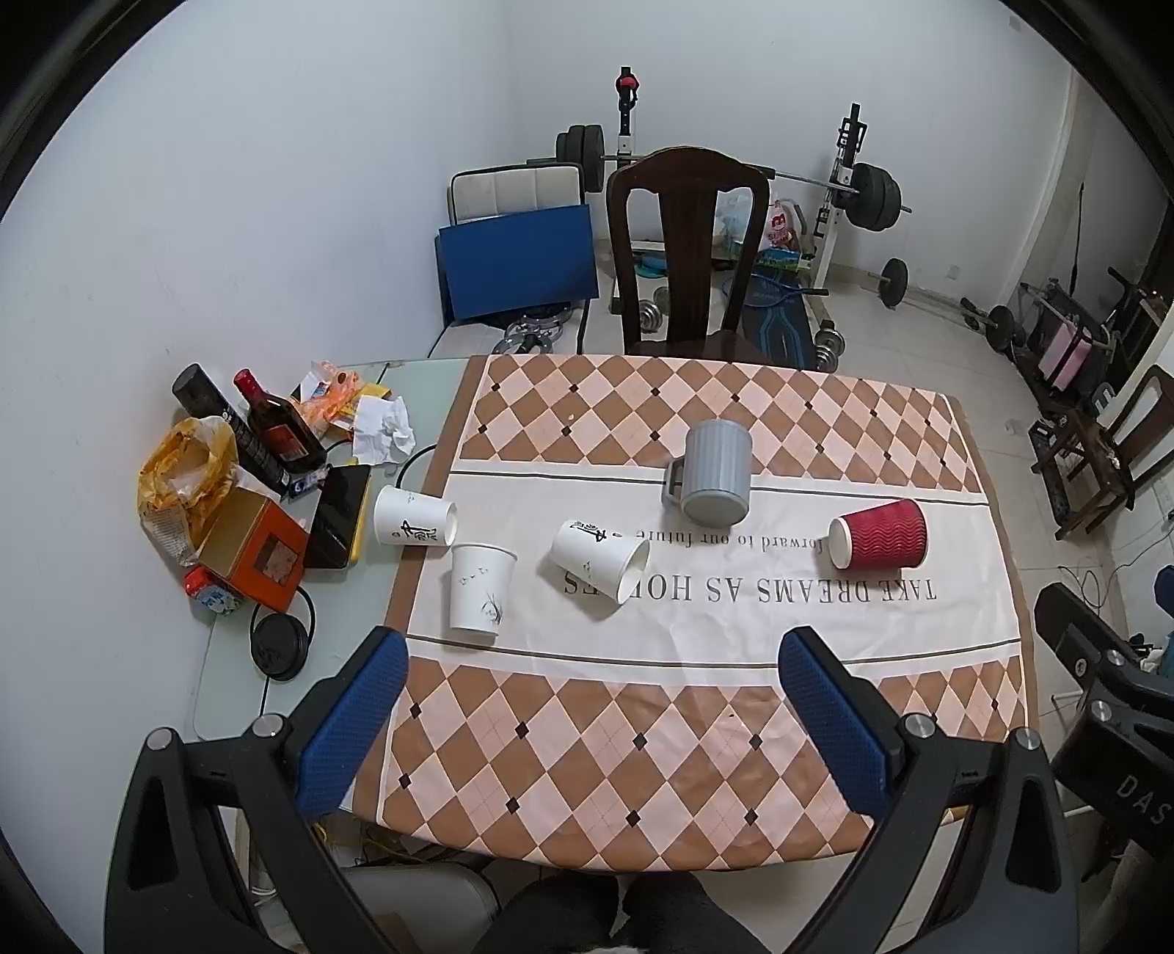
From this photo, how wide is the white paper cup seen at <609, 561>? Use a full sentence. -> Edge to edge, the white paper cup seen at <609, 561> spans 0.059 metres.
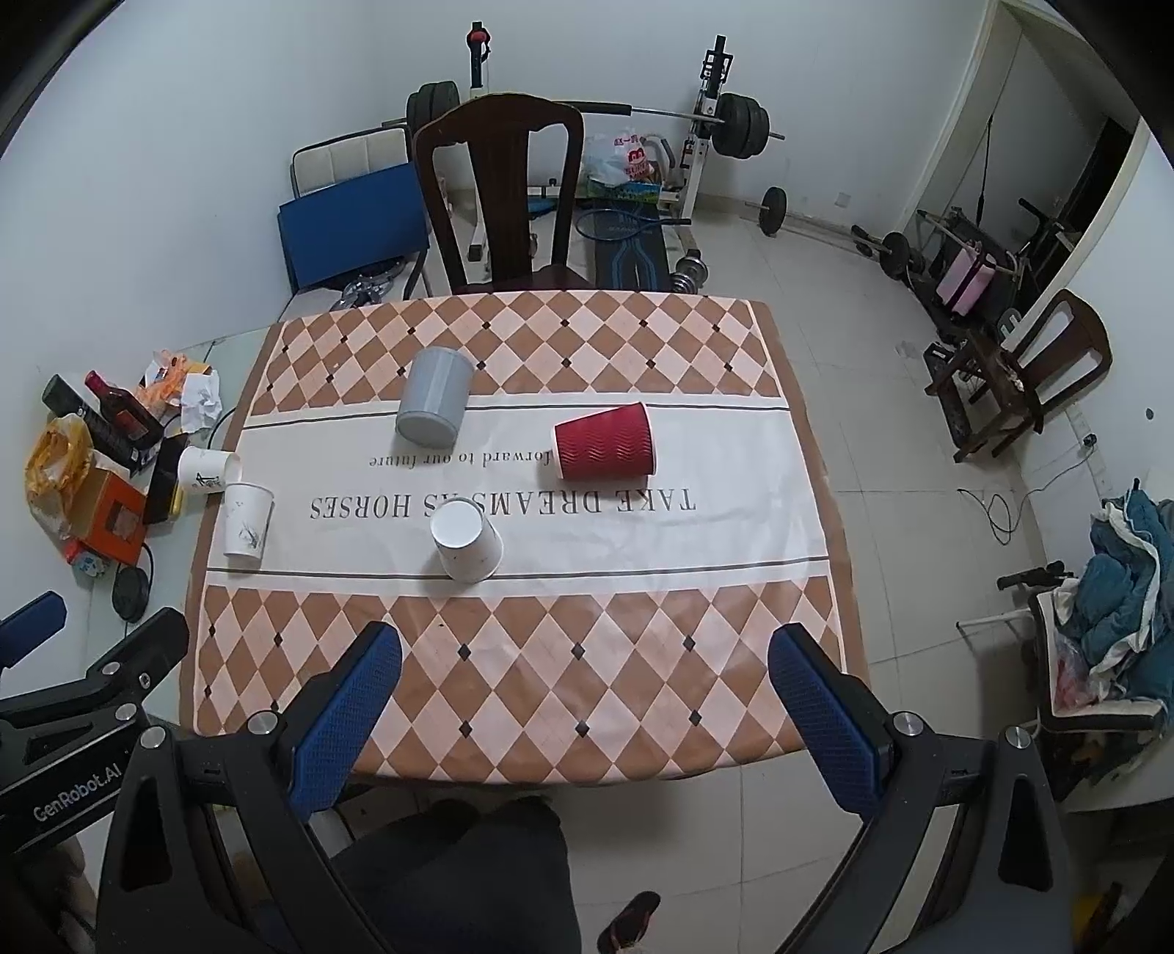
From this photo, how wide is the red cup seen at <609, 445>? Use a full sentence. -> Edge to edge, the red cup seen at <609, 445> spans 0.075 metres.
